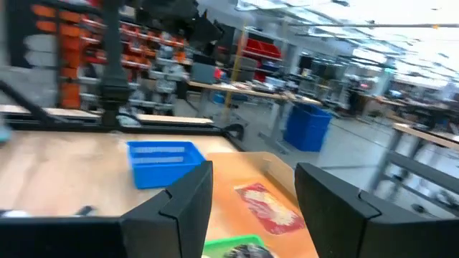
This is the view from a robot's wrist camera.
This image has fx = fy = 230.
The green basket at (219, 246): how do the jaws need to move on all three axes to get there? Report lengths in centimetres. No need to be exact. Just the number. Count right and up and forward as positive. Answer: (-3, -19, 13)
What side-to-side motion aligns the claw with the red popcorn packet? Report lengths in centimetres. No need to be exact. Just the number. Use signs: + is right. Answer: 8
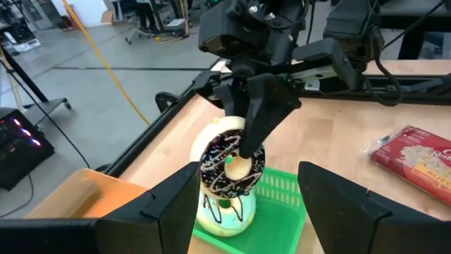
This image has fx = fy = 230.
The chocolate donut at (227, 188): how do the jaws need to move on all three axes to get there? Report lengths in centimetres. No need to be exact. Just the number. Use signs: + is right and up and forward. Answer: (-1, -7, 9)
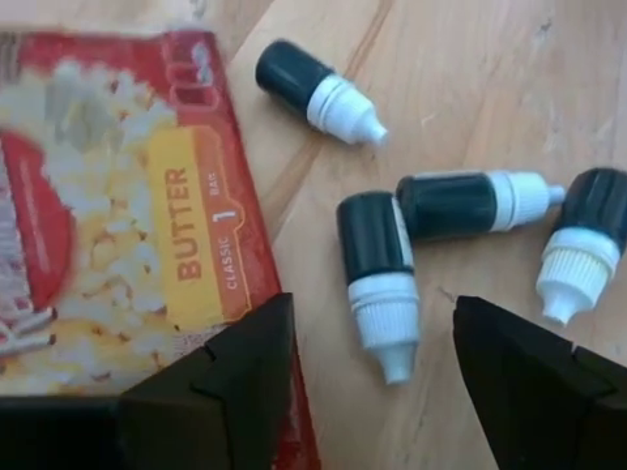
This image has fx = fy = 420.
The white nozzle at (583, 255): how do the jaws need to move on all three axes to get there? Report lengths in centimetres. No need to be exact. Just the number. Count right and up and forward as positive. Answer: (5, 2, 0)
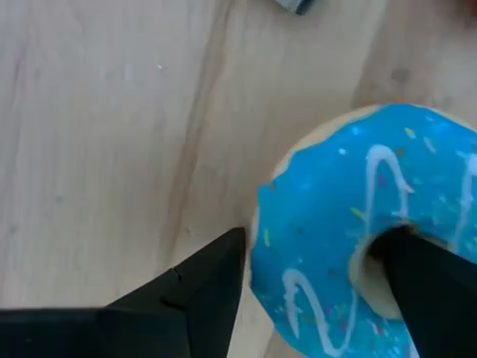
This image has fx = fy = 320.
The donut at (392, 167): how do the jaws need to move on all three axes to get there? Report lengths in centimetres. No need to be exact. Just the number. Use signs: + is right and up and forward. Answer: (2, 3, -2)
